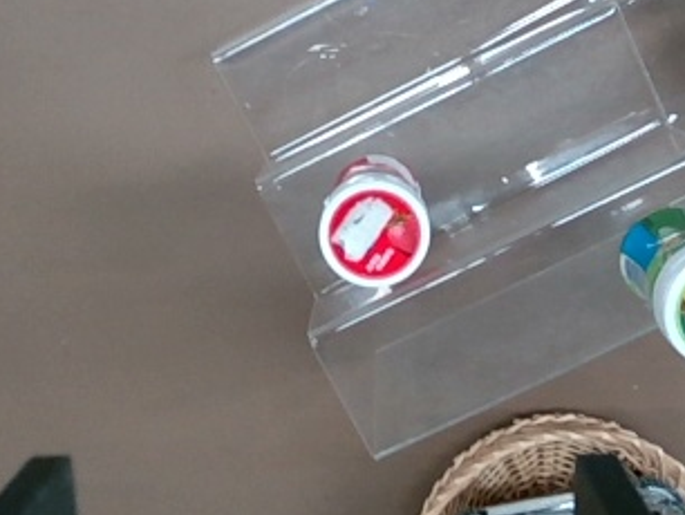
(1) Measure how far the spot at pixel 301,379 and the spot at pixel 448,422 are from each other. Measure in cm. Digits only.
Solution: 14.5
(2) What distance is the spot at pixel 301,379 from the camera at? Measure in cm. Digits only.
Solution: 61.1
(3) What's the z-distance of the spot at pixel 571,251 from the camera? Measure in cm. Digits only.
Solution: 55.1
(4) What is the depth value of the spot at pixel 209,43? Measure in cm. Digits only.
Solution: 54.9
